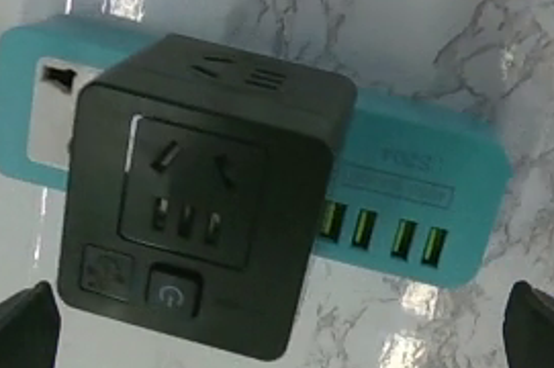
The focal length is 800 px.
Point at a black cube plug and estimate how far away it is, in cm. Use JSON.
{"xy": [203, 148], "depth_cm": 17.3}
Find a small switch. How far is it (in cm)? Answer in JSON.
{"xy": [172, 291], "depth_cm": 18.9}
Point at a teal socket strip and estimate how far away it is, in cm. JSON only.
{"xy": [422, 174], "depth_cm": 23.4}
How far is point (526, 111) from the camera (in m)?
0.256
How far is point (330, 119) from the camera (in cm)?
18.6
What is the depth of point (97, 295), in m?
0.193
